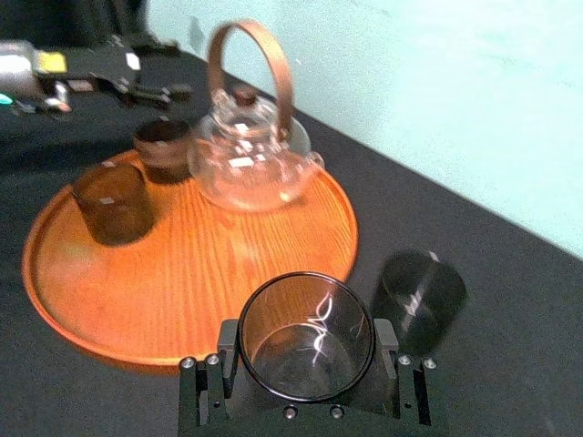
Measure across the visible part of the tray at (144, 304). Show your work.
Real size ~ 28.5 cm
Opposite edges: (25, 285), (352, 265)
Apparent size = sqrt((352 - 25)**2 + (285 - 265)**2) = 328 px
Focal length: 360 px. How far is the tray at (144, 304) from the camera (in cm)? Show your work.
Depth = focal length * real size / apparent size = 360 * 28.5 / 328 = 31.3 cm
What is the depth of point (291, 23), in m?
0.57
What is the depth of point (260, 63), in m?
0.67
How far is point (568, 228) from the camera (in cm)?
38.2
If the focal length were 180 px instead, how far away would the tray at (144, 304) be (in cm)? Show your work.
Depth = focal length * real size / apparent size = 180 * 28.5 / 328 = 15.6 cm
